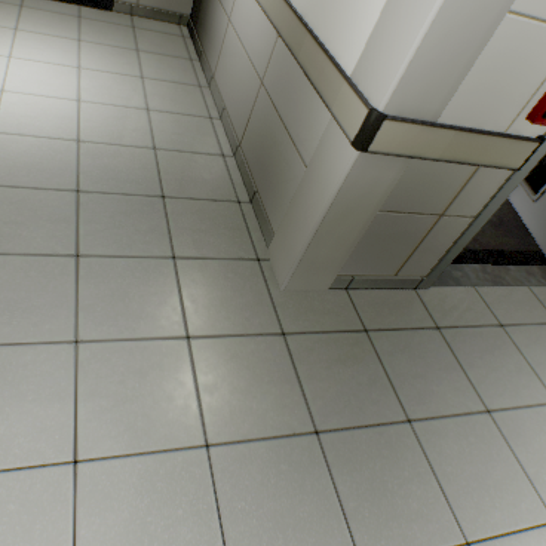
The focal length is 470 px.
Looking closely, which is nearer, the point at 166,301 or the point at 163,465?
the point at 163,465

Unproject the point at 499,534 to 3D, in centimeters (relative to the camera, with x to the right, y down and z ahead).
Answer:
(92, 107, 220)

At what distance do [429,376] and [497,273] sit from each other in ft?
4.16

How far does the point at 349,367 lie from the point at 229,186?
1.40 meters

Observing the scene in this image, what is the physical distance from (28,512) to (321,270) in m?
1.68

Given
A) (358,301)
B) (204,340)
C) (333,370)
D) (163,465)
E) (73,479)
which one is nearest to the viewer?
(73,479)

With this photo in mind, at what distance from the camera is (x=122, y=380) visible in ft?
6.63

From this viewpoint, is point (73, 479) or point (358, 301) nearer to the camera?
point (73, 479)

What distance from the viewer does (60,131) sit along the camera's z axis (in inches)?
115

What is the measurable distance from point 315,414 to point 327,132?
130 centimetres

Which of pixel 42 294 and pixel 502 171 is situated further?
pixel 502 171

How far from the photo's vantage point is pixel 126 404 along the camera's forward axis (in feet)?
6.45

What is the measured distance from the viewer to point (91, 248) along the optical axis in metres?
2.40

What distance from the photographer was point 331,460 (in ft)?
7.01

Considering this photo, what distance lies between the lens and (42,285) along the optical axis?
216 centimetres

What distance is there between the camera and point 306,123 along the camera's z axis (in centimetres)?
245

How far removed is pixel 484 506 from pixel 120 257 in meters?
2.01

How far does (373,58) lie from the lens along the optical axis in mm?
1900

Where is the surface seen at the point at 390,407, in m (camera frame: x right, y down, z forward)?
(0.55, 0.63, 2.43)

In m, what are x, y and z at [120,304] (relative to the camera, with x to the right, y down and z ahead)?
(-0.73, 0.14, 2.25)

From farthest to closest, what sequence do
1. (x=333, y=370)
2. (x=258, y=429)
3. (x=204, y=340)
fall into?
1. (x=333, y=370)
2. (x=204, y=340)
3. (x=258, y=429)

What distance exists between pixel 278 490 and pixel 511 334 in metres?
1.89

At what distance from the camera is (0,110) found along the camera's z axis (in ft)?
9.37
